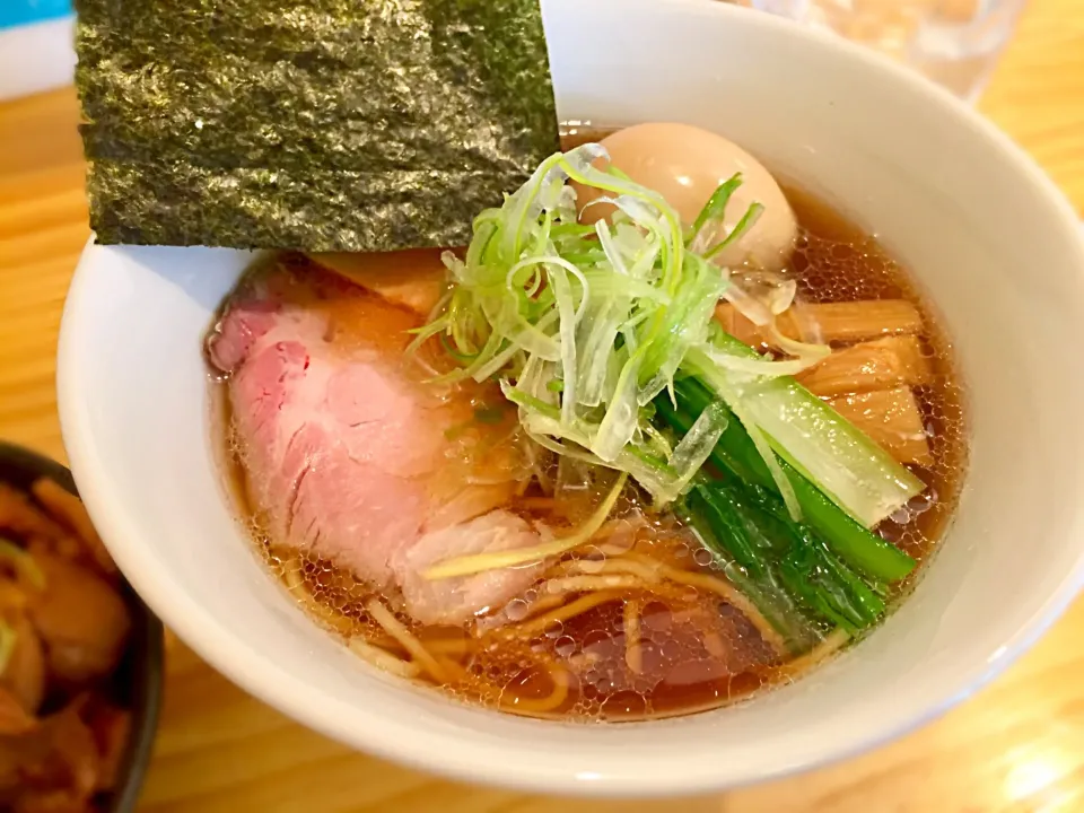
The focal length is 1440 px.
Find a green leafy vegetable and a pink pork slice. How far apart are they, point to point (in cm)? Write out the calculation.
Green leafy vegetable: pixel (804, 490), depth ~ 30.6 cm
Pink pork slice: pixel (357, 444), depth ~ 33.0 cm
Offset in the image plane ~ 9.8 cm
Depth offset = 33.0 - 30.6 = 2.4 cm
Distance = sqrt(offset in the image plane**2 + depth offset**2) = sqrt(9.8**2 + 2.4**2) = 10.1 cm
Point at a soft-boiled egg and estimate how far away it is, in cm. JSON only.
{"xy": [695, 184], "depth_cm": 35.2}
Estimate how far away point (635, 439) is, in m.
0.311
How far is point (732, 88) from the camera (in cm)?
37.1
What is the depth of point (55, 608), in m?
0.303
